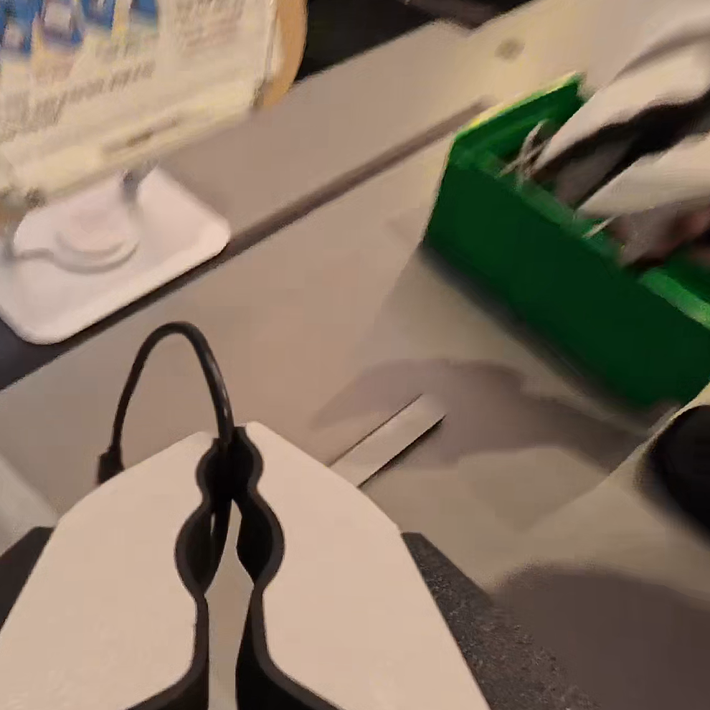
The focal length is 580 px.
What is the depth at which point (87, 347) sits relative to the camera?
457mm

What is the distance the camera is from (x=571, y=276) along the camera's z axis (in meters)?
0.56

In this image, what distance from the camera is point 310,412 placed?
1.559ft

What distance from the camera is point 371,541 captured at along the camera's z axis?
0.301ft

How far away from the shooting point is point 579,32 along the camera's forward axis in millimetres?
1137

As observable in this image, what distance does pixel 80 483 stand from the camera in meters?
0.38

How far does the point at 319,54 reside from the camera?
1.45 meters

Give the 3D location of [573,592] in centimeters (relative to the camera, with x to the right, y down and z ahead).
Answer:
(15.3, 17.7, 43.2)

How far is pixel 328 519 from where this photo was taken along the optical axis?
96 millimetres

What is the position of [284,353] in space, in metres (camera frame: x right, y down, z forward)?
(-0.066, 0.004, 0.510)

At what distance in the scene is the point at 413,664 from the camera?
0.228 feet
